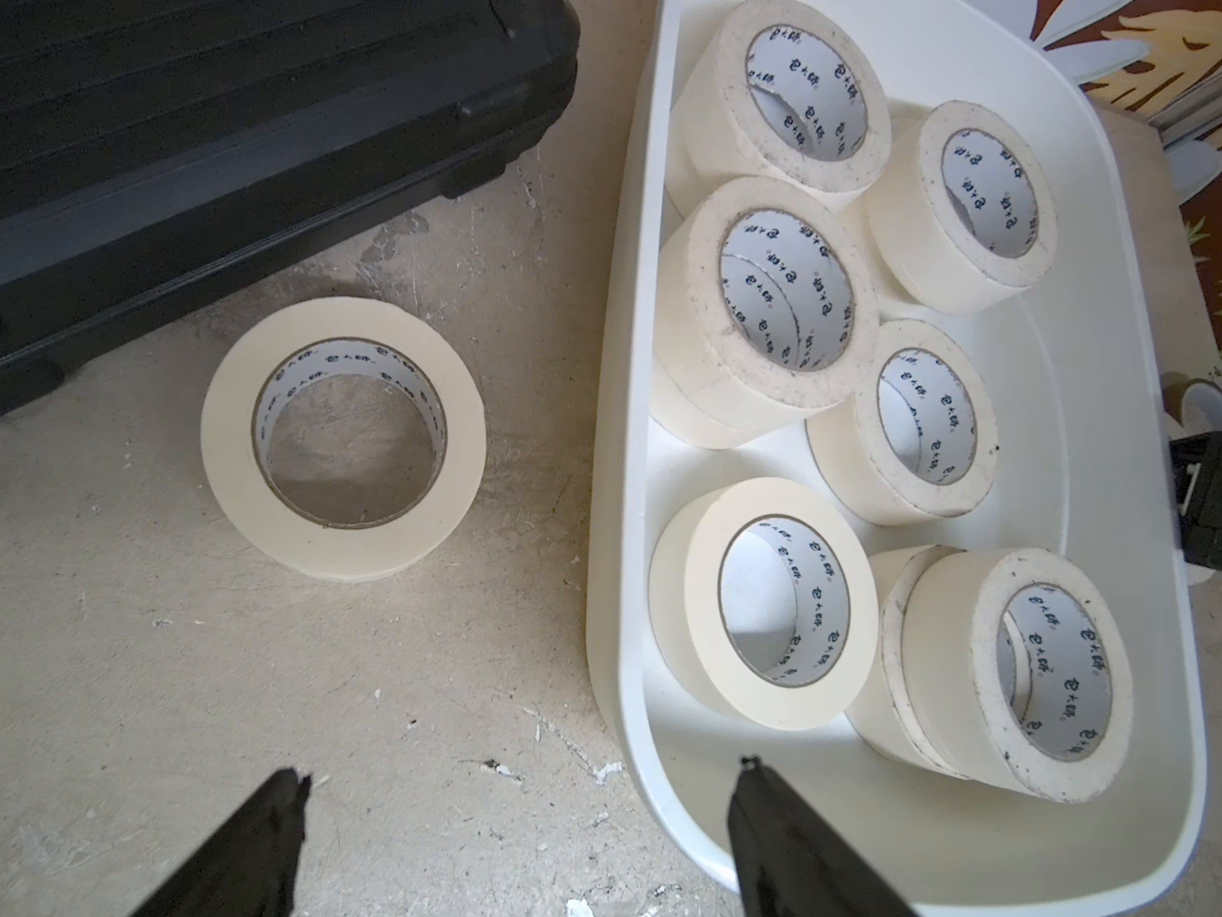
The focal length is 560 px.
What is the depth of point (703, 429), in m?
0.31
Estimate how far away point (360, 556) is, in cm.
22.9
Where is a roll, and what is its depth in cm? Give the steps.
Position in the image: (341, 336)
Opposite edges: (243, 337), (444, 538)
Span in the image = sqrt((444 - 243)**2 + (538 - 337)**2) = 284 px
Physical span ~ 11.5 cm
Distance from the camera = focal length * physical span / span in the image = 560 * 11.5 / 284 = 22.7 cm
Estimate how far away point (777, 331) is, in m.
0.33
